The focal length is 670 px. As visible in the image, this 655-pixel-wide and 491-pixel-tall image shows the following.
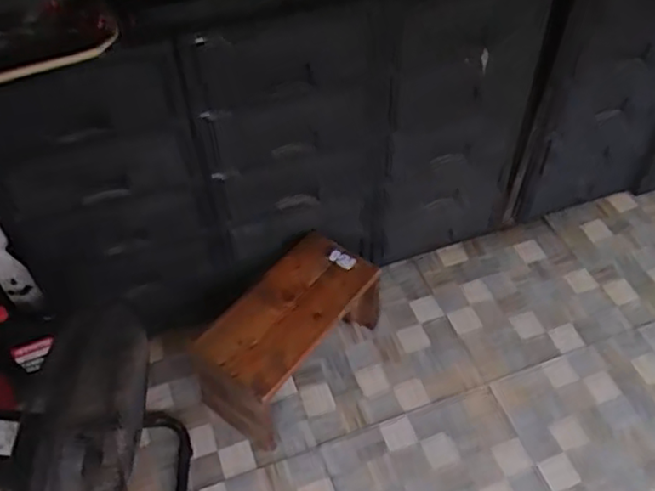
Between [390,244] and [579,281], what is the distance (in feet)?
1.533

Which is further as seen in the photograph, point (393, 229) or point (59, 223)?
point (393, 229)

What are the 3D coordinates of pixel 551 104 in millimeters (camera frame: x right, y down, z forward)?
(484, -306, 1437)

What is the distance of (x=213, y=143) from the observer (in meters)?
1.202

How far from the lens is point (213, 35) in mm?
1056

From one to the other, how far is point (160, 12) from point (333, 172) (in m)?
0.495

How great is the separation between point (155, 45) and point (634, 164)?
4.122 feet

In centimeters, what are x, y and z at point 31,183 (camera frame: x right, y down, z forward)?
(-52.3, -11.1, 119.2)

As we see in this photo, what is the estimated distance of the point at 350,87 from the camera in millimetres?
1229

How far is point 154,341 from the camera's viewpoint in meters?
1.576

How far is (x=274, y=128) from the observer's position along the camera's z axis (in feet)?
4.046

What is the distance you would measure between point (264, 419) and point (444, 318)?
511 mm

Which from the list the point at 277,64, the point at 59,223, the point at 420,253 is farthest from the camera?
the point at 420,253

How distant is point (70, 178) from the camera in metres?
1.198

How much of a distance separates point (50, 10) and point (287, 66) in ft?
1.255

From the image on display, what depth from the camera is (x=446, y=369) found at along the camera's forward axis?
1.483 meters

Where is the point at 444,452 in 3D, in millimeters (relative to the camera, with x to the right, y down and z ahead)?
(236, 417, 1360)

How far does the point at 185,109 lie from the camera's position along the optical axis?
112.1cm

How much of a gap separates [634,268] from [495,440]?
602 millimetres

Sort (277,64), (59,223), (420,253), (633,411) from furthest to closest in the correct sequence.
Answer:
(420,253)
(633,411)
(59,223)
(277,64)

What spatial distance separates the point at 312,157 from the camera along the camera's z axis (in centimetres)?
132.9

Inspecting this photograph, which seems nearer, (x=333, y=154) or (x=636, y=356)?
(x=333, y=154)

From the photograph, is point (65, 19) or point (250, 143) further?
point (250, 143)
